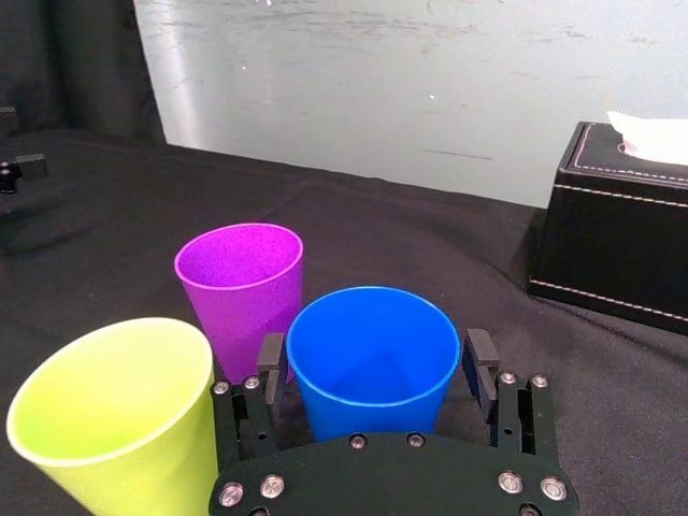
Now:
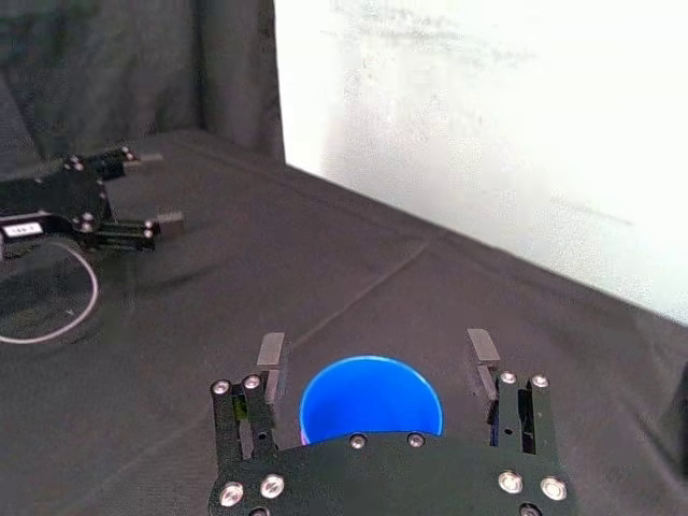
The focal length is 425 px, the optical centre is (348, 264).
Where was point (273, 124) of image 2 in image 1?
[151, 120]
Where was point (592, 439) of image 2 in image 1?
[459, 284]
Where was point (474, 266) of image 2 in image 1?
[352, 191]
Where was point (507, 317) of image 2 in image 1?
[383, 220]
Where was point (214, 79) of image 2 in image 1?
[77, 74]
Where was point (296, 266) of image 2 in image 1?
[181, 214]
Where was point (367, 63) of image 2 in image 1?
[236, 50]
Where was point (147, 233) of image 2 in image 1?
[4, 172]
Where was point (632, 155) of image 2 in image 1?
[476, 96]
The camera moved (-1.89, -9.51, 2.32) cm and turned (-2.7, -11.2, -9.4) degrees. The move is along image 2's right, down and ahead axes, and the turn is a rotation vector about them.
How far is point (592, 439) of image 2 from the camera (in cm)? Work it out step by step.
Match in image 1: (459, 284)
Lens distortion: small
Corrected for the turn = (459, 284) rotated by (2.7, 11.2, 9.4) degrees = (549, 291)
Shift in y = 291 − 439 = -148 px
Pixels from centre = 291 − 264 = 27 px
Depth = (focal length × move down − pixels from centre × move ahead) ÷ shift = (425 × (-9.51) − 27 × 2.32) ÷ (-148) = (-4041.75 − 62.64) ÷ (-148) = -4104.39 ÷ (-148) = 27.7 cm
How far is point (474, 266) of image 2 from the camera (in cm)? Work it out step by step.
Match in image 1: (352, 191)
Lens distortion: small
Corrected for the turn = (352, 191) rotated by (2.7, 11.2, 9.4) degrees = (451, 177)
Shift in y = 177 − 266 = -89 px
Pixels from centre = 177 − 264 = -87 px
Depth = (focal length × move down − pixels from centre × move ahead) ÷ shift = (425 × (-9.51) − (-87) × 2.32) ÷ (-89) = (-4041.75 − (-201.84)) ÷ (-89) = -3839.91 ÷ (-89) = 43.1 cm
